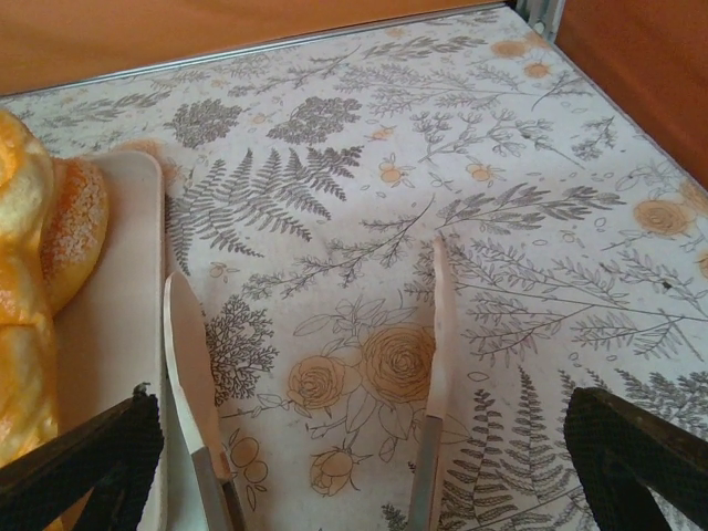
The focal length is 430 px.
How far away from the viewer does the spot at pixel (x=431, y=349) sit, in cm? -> About 20.7 cm
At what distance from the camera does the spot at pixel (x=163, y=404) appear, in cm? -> About 19.5 cm
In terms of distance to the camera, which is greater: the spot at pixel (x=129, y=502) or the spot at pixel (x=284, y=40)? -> The spot at pixel (x=284, y=40)
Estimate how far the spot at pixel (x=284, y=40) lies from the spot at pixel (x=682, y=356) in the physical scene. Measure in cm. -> About 39.6 cm
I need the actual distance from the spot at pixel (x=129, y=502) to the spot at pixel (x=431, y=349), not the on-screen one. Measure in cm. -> About 14.8 cm
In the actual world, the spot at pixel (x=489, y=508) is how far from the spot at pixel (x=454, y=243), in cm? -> About 13.3 cm
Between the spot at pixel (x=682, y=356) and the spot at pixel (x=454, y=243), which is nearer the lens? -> The spot at pixel (x=682, y=356)
